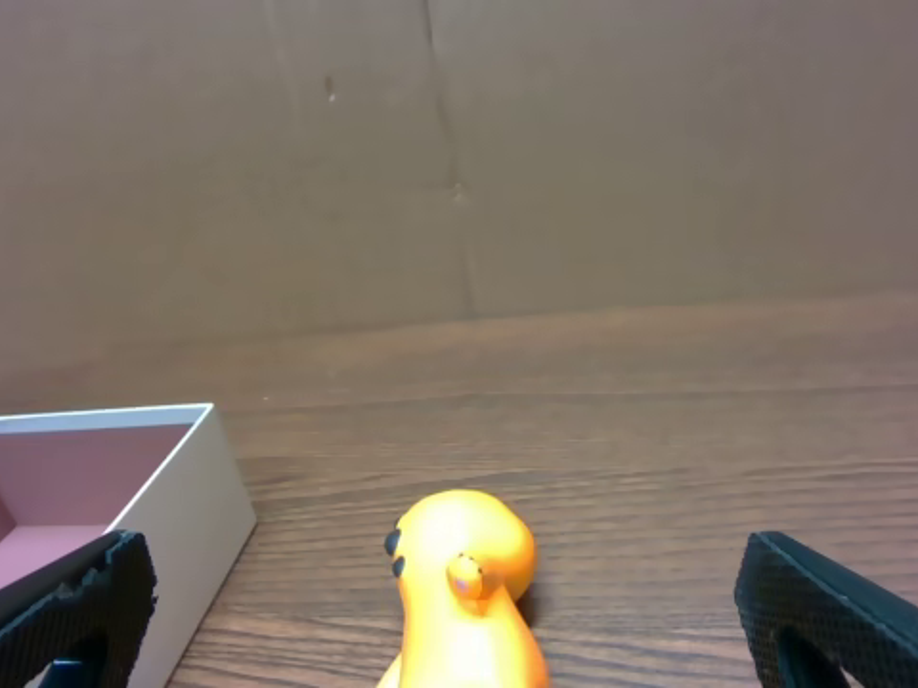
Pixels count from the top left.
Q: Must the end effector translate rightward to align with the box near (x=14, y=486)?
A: No.
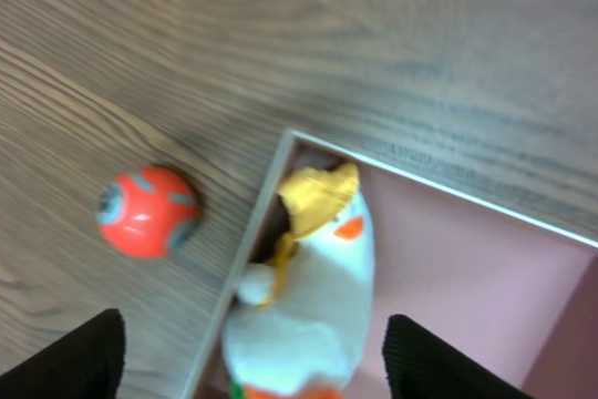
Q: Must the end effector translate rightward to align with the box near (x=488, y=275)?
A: Yes.
